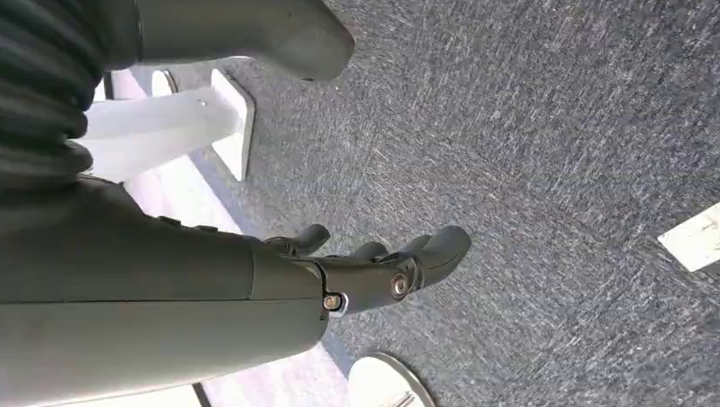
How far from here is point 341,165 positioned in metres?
0.956

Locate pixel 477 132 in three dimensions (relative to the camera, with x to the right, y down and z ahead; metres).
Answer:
(0.208, -0.126, 0.668)

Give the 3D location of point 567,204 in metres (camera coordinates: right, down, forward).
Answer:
(0.328, 0.002, 0.592)

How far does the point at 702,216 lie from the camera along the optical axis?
477mm

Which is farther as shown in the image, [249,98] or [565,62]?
[249,98]

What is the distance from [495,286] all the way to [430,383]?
374mm

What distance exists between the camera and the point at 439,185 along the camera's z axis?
0.760 meters

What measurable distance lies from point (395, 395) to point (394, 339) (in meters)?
0.159

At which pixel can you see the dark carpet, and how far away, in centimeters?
[534, 124], 59.4 centimeters

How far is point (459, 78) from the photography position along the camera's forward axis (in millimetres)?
665

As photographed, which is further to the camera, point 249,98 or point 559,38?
point 249,98

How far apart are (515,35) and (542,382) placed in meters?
0.630

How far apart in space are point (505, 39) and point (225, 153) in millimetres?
1109

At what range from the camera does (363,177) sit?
0.914 metres

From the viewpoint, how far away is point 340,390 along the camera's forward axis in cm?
129.8

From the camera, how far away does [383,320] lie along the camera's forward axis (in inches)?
39.57

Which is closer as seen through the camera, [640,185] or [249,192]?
[640,185]

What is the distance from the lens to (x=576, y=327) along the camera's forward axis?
0.637 m
